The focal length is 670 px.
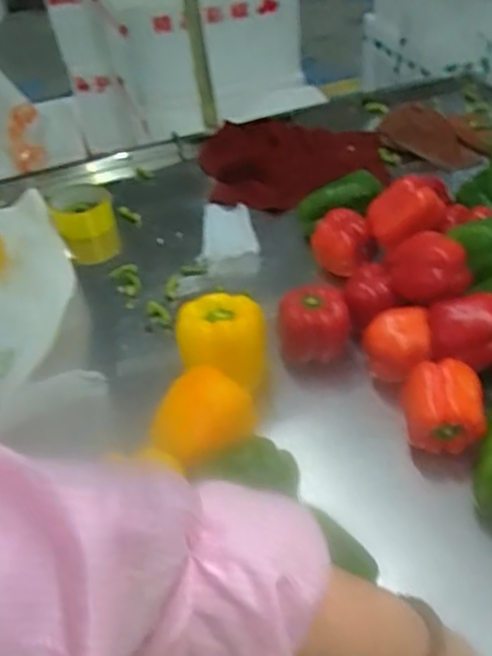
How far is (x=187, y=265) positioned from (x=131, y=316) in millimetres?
110

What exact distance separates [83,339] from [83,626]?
2.020 ft

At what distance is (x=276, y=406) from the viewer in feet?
2.416

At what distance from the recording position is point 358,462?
0.682m

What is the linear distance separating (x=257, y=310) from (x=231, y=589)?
0.440 m

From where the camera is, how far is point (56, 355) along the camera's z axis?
2.789 ft

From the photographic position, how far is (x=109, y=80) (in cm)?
182.8

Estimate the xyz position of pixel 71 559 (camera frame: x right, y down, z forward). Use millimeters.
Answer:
(-70, 94, 270)

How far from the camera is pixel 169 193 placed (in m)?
1.090

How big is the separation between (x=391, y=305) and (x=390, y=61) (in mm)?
1718

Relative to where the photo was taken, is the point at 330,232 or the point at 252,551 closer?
the point at 252,551

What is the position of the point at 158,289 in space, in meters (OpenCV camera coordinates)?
(-0.112, -0.047, 0.904)

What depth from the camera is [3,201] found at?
1092mm

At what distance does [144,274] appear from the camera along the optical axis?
3.046ft

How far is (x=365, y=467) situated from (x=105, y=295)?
0.420 metres

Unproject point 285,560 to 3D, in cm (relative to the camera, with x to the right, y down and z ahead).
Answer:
(2.0, 11.8, 32.8)

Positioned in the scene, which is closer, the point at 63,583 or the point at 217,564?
the point at 63,583

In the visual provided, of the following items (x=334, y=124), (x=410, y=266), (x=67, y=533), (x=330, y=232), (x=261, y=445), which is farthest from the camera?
(x=334, y=124)

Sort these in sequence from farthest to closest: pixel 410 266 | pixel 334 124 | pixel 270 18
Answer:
pixel 270 18, pixel 334 124, pixel 410 266

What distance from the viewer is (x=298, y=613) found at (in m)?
0.324

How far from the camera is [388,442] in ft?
2.284

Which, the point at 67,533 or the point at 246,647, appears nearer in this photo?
the point at 67,533

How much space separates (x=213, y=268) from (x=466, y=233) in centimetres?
34.2
